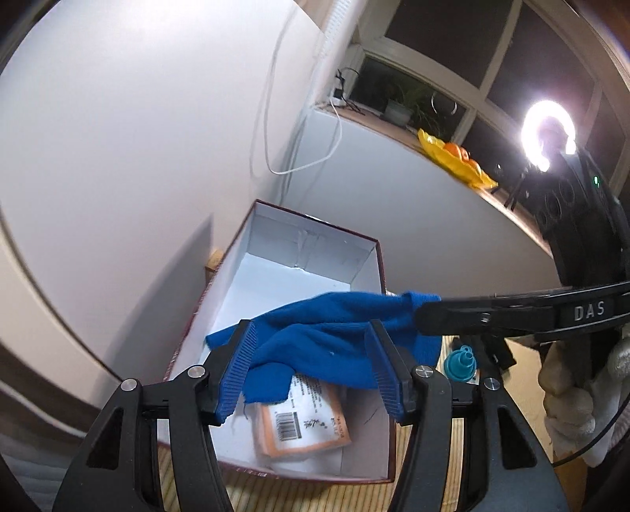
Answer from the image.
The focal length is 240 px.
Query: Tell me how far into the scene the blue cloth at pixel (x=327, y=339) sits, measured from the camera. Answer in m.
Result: 0.211m.
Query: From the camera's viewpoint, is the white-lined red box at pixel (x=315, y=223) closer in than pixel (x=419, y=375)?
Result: No.
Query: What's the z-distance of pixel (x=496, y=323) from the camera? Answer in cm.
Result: 8.5cm.
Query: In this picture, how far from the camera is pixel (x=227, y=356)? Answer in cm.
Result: 8.5cm.
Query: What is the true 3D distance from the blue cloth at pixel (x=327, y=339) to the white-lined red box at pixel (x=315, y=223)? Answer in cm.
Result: 17.3cm.
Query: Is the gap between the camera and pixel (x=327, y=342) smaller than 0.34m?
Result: Yes.
